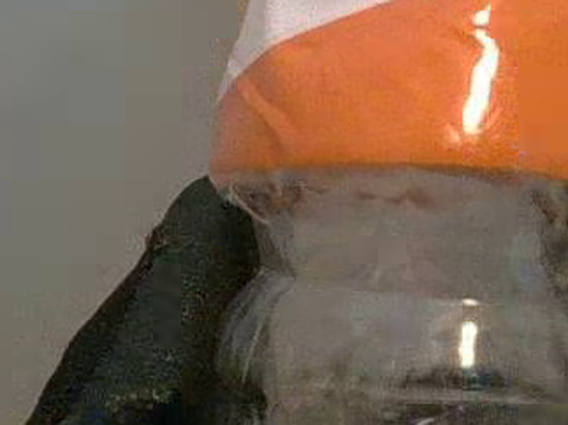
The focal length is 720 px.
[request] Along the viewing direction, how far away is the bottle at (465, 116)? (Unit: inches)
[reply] Estimated at 2.3 inches.
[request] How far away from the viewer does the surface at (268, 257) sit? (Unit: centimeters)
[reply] Roughly 7.3 centimeters from the viewpoint.
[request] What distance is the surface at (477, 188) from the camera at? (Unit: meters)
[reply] 0.059 meters, roughly.
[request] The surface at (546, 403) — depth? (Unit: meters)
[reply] About 0.061 meters from the camera.
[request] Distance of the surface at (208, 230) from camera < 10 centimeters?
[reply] Yes
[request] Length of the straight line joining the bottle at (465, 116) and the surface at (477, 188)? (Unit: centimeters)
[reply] Approximately 0.6 centimeters.
